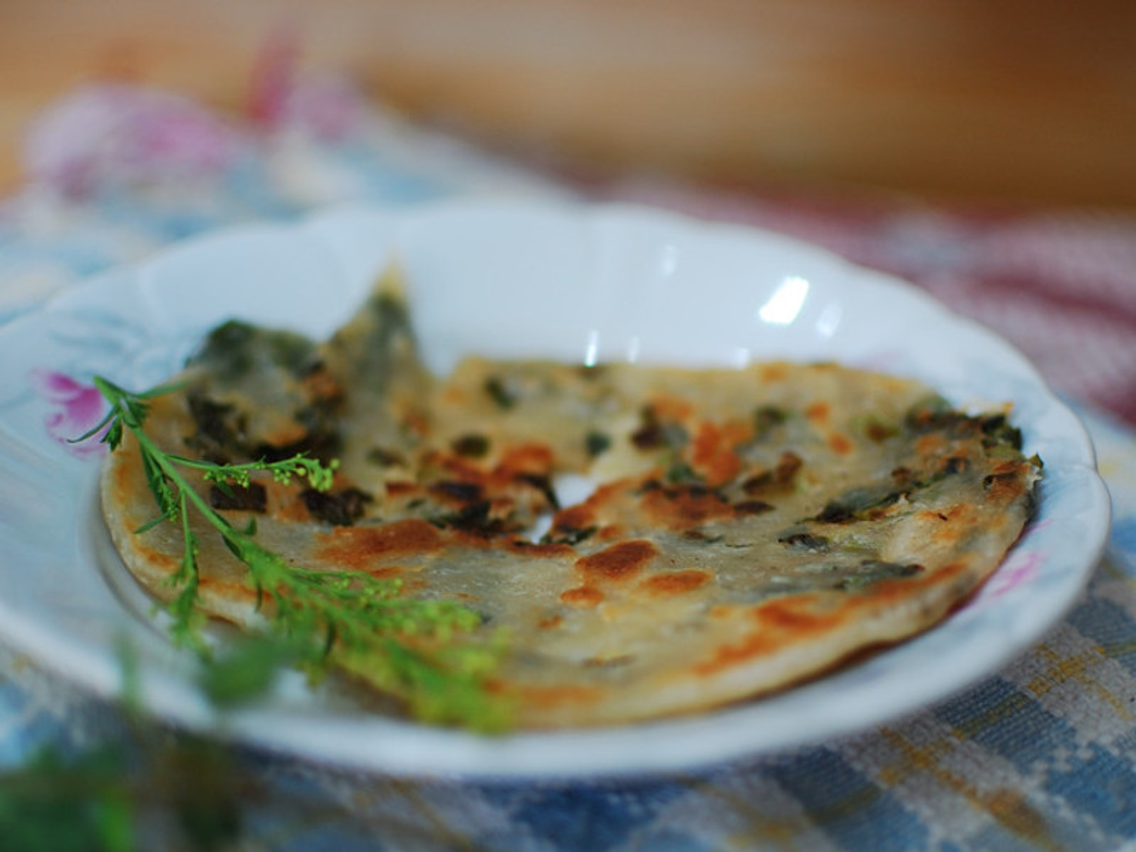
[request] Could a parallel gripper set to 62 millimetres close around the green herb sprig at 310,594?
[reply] Yes.
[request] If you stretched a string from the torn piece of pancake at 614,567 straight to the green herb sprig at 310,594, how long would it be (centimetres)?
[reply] 6 centimetres.
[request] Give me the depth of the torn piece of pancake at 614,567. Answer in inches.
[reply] 11 inches.
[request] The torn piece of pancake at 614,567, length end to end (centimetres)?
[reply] 17 centimetres.
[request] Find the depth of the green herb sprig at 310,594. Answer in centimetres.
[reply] 26 centimetres.
